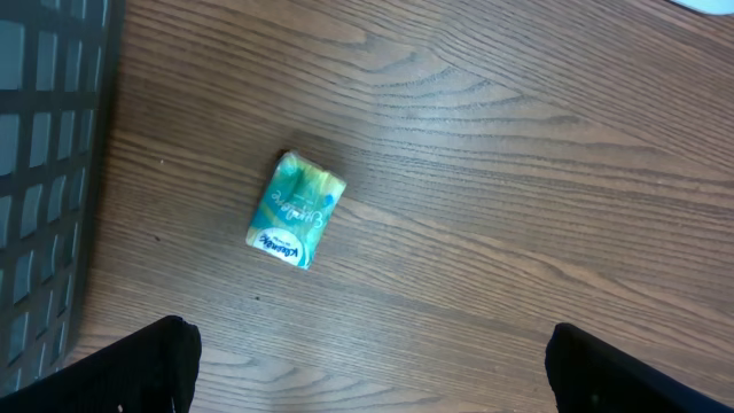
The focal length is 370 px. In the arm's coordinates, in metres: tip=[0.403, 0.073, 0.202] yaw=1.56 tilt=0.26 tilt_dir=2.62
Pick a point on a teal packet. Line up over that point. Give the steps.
Teal packet: pixel (304, 189)
Going straight down, the gripper lands at: (336, 197)
Gap right in the image ≈ -0.022 m
Gap up in the image ≈ 0.007 m
Image right, in the arm's axes = (cos(yaw), sin(yaw)) = (cos(1.56), sin(1.56)) = (0.011, 1.000)
Image up, in the arm's axes = (-sin(yaw), cos(yaw)) = (-1.000, 0.011)
Move = gap right × image right + gap up × image up = -0.022 × (0.011, 1.000) + 0.007 × (-1.000, 0.011) = (-0.007, -0.022) m
Target = tip + move = (0.403, 0.073) + (-0.007, -0.022) = (0.396, 0.051) m
Length of the move = √((-0.007)² + (-0.022)²) = 0.023 m
Lined up before the move (within 0.02 m)? 0.023 ≥ 0.02, so no
